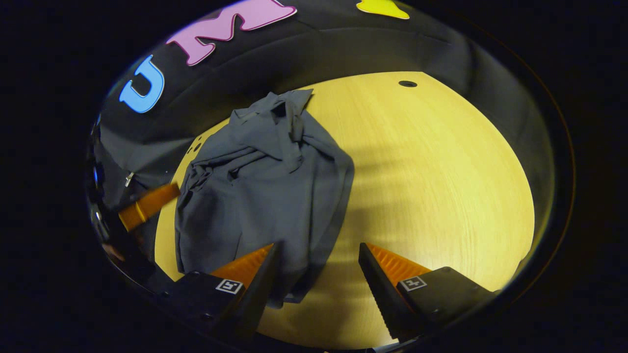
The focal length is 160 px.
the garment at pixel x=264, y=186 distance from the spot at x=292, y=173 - 52 millimeters
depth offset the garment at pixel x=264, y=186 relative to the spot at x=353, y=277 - 106 millimeters
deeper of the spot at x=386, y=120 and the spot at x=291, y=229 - the spot at x=386, y=120
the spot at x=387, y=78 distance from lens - 345 millimeters
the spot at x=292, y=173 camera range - 248 millimeters
